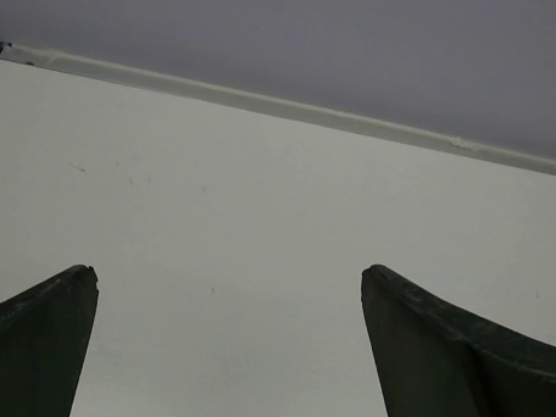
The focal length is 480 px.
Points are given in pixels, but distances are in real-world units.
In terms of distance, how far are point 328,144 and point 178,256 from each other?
24.3 centimetres

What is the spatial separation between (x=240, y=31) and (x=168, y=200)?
21.6 cm

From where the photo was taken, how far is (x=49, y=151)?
482 millimetres

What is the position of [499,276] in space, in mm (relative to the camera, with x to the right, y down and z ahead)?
(247, 76, 546)

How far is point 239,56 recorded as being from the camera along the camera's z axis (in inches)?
22.72

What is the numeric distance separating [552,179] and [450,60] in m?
0.24

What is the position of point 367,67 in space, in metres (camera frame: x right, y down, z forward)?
(0.107, -0.169, 0.586)

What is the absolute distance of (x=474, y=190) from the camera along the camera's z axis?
61.3 centimetres

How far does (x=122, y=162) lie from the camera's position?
49.8 cm

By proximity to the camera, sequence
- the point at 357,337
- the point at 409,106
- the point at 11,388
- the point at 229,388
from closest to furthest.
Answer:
the point at 11,388
the point at 229,388
the point at 357,337
the point at 409,106

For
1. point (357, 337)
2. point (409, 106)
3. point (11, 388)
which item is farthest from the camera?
point (409, 106)

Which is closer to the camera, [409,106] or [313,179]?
[313,179]

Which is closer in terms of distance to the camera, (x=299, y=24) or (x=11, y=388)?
(x=11, y=388)

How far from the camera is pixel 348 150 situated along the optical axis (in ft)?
1.95

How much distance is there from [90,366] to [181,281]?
10.8 cm

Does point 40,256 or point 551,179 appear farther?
point 551,179

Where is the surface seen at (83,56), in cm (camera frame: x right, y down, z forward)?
(-24.1, -18.8, 58.0)

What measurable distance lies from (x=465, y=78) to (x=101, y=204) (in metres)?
0.45

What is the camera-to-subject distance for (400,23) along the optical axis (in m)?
0.54

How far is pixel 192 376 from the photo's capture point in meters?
0.40

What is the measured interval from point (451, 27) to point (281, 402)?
432mm

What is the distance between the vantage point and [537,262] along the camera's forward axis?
0.57 metres

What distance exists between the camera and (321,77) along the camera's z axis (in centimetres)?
59.9
